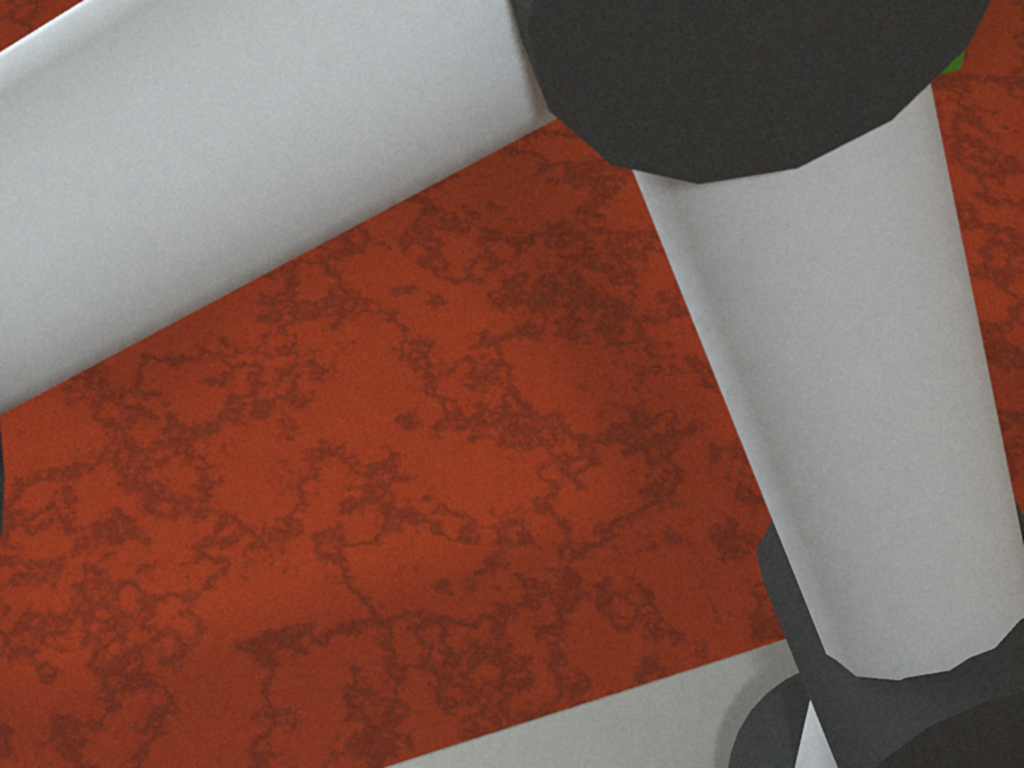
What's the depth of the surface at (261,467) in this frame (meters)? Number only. 1.664
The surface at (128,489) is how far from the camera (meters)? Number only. 1.648
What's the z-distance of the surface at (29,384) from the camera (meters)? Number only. 0.425
